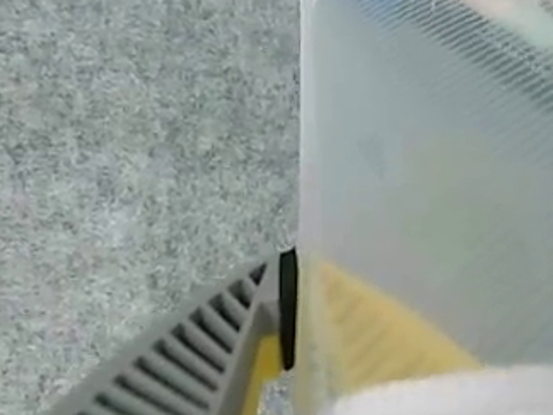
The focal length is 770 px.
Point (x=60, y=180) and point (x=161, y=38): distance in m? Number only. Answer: 0.057
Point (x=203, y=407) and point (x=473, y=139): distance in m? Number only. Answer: 0.120
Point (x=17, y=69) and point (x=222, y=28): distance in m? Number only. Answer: 0.067
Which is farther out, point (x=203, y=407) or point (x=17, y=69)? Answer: point (x=17, y=69)
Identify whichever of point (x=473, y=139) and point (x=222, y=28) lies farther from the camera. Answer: point (x=222, y=28)
